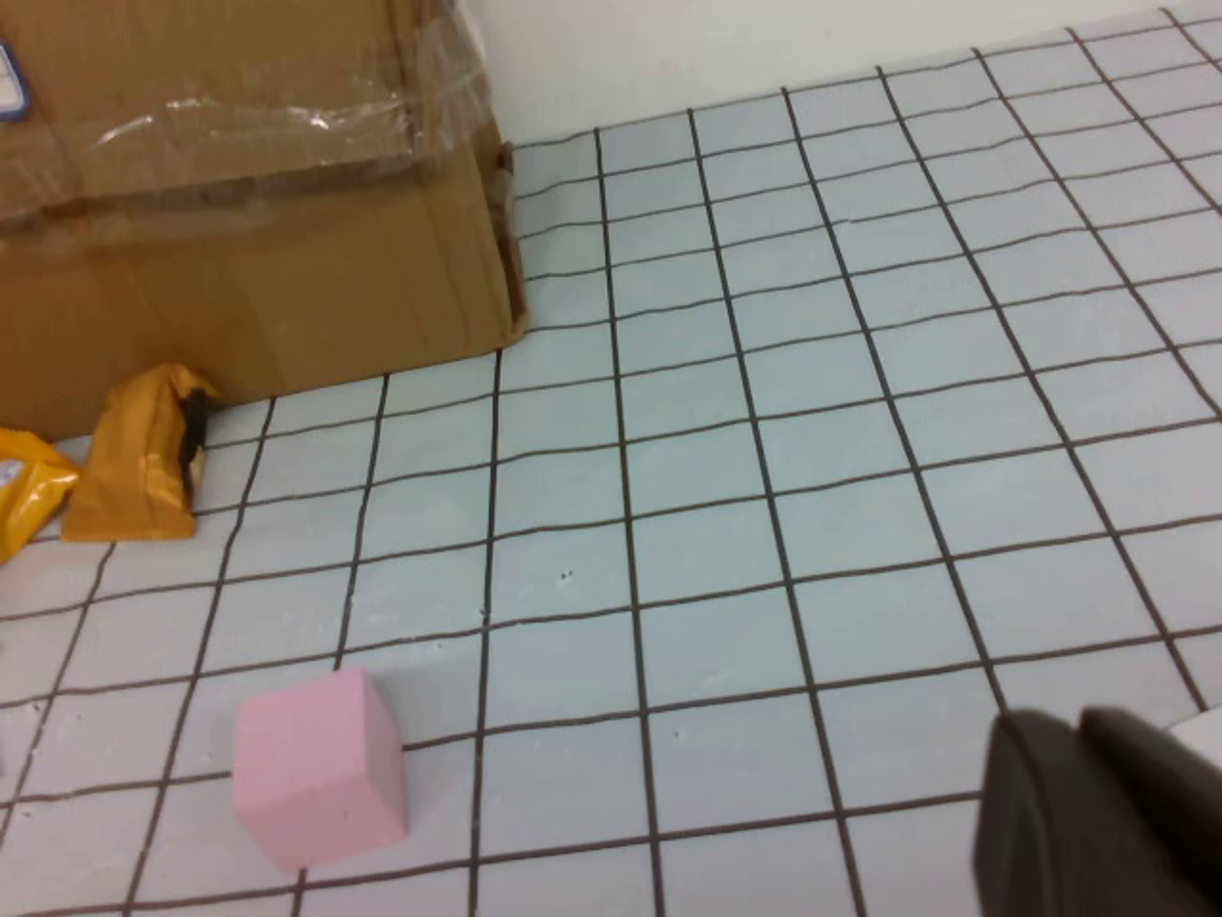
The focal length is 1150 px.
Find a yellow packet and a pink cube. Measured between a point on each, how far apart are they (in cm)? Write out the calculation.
Yellow packet: at (146, 449), depth ≈ 43.1 cm
Pink cube: at (316, 749), depth ≈ 32.4 cm
Difference in the image plane ≈ 12.4 cm
Depth difference = 43.1 − 32.4 = 10.7 cm
Distance = √(difference in the image plane² + depth difference²) = √(12.4² + 10.7²) = 16.4 cm
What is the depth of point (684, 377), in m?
0.480
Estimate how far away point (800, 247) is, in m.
0.535
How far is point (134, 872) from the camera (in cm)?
34.7
